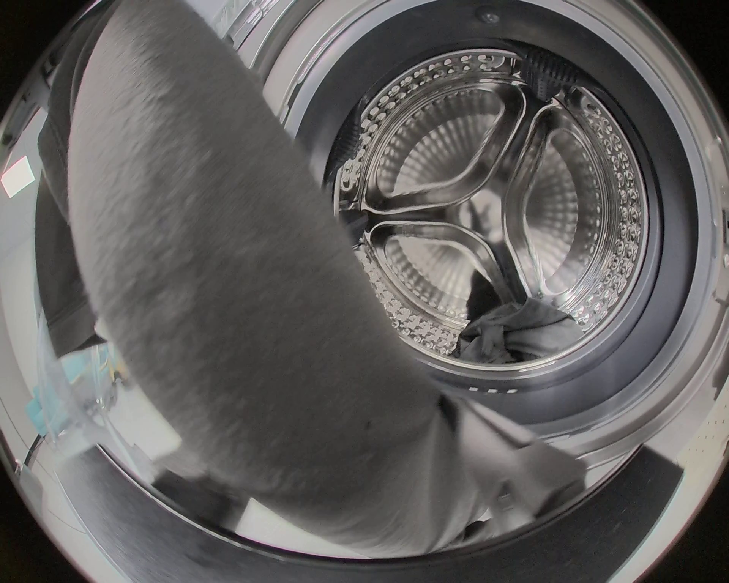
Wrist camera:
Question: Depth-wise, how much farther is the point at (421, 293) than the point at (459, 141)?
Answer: 0.168 metres behind.

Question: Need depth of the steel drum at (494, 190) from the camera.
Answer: It's roughly 0.274 metres from the lens.

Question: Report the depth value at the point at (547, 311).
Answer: Around 0.207 metres.

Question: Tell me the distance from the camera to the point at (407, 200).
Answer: 0.373 metres.

